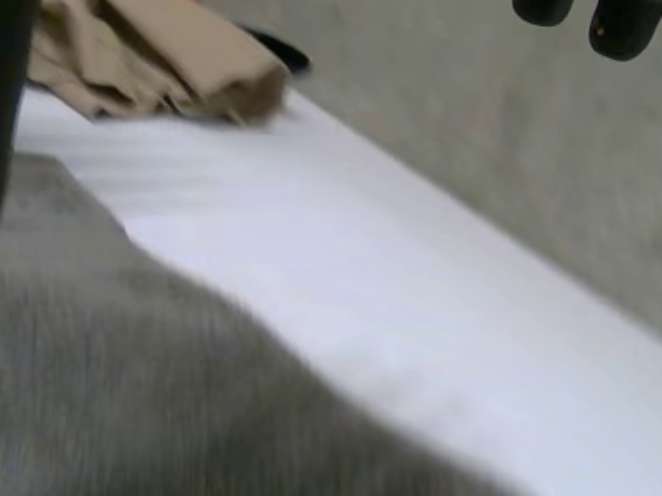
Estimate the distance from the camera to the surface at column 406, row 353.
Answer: 14.9 inches.
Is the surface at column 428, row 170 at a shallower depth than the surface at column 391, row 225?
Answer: No.
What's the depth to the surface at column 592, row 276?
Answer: 25.9 inches.
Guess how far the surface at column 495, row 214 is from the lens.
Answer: 27.7 inches.
